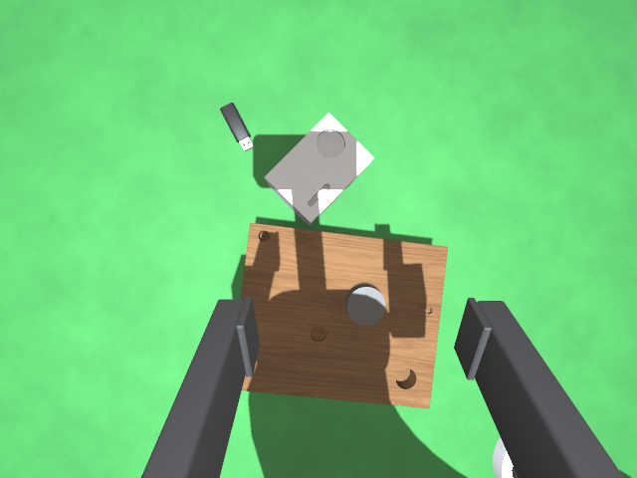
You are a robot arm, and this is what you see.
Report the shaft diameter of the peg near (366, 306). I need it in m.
0.033

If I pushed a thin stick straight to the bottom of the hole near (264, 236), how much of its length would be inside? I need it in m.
0.011

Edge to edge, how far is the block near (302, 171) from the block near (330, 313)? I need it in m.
0.007

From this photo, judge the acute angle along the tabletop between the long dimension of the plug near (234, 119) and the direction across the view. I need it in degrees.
62

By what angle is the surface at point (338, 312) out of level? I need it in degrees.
0

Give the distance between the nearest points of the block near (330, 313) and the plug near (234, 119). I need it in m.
0.082

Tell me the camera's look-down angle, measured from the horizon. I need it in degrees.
87

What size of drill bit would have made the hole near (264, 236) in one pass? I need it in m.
0.010

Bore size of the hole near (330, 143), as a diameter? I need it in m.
0.027

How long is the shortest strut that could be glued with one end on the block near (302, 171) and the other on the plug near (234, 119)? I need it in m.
0.043

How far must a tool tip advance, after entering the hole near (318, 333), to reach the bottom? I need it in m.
0.004

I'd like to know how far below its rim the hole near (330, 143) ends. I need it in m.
0.004

